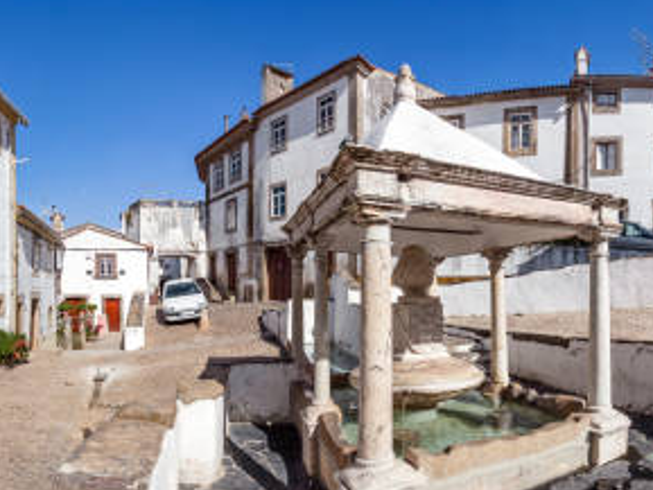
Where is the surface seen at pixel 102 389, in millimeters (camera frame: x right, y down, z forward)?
(-4420, 2961, 10594)

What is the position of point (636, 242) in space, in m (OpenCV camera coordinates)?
(10.03, -0.07, 15.36)

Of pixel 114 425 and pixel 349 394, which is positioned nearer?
pixel 114 425

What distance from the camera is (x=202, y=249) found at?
104 feet

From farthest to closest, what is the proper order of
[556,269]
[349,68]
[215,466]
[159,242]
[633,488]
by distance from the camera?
1. [159,242]
2. [349,68]
3. [556,269]
4. [215,466]
5. [633,488]

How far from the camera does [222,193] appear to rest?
28.7 m

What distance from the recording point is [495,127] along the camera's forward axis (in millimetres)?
21728

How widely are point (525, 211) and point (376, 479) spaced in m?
3.03

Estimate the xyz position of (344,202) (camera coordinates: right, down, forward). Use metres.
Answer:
(0.20, -0.37, 4.61)

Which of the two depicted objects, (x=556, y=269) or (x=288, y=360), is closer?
(x=288, y=360)

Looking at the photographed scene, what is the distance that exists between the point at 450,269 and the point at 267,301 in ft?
29.8

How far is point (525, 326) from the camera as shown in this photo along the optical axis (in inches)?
472

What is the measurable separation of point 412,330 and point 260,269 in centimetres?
1811

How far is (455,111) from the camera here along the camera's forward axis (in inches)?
877

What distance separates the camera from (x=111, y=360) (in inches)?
590

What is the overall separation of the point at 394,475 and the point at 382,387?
2.42 feet

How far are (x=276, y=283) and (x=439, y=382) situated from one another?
1851cm

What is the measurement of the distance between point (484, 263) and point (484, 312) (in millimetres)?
2582

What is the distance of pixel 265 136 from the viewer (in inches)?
984

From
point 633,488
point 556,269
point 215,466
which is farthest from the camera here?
point 556,269

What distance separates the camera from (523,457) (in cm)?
484

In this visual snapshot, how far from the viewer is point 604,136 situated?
20434 millimetres

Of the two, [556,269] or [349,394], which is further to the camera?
[556,269]
